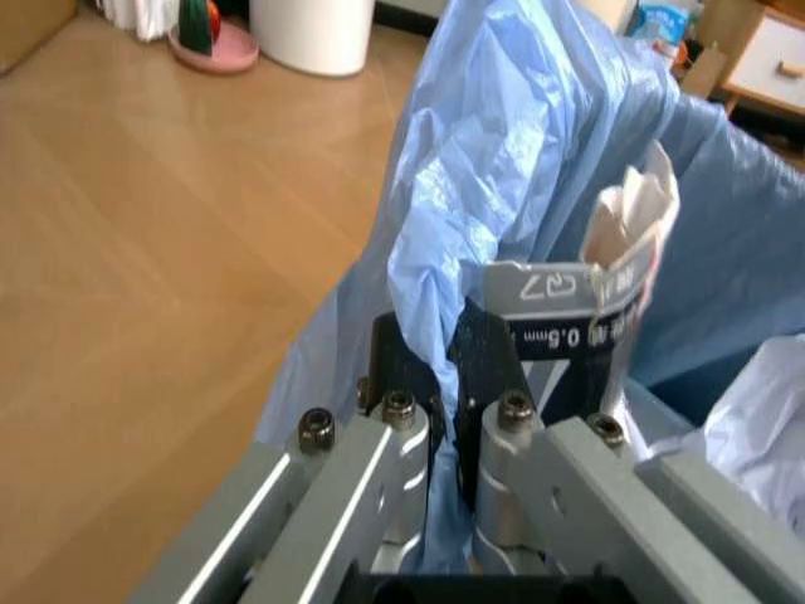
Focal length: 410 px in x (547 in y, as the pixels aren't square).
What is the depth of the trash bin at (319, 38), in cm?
111.3
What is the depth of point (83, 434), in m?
0.43
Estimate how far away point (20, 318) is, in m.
0.49
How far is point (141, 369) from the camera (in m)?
0.49
